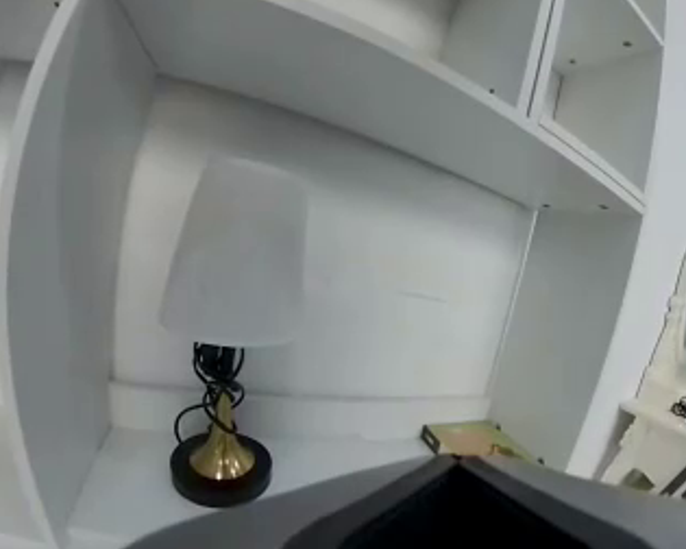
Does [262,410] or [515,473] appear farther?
[262,410]

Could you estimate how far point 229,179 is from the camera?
1.031 ft

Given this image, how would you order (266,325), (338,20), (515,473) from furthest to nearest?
(266,325), (338,20), (515,473)

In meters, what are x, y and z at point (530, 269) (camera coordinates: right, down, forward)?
(0.365, -0.014, 0.574)

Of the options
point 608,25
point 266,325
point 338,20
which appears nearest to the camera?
point 338,20

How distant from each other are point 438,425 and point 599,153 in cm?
60.4

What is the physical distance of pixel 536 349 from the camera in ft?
1.73

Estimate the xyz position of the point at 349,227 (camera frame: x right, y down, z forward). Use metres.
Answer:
(0.009, -0.072, 0.517)

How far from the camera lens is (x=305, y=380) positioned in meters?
0.54

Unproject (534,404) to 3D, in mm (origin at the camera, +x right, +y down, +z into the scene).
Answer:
(346, 248, 511)

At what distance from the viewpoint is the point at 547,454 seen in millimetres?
459

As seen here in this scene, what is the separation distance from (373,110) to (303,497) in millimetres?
395

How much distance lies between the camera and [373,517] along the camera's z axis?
6.7cm

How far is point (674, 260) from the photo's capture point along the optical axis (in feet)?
2.61

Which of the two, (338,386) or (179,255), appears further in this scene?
(338,386)

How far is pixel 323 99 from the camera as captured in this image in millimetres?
390

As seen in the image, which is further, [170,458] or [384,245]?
[384,245]

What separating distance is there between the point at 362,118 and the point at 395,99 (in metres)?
0.10

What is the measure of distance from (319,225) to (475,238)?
11.27 inches

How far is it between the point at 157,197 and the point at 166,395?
275 millimetres

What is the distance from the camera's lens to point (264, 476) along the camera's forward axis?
15.67 inches

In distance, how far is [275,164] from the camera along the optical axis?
47.7 cm

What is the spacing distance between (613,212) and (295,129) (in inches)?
20.32
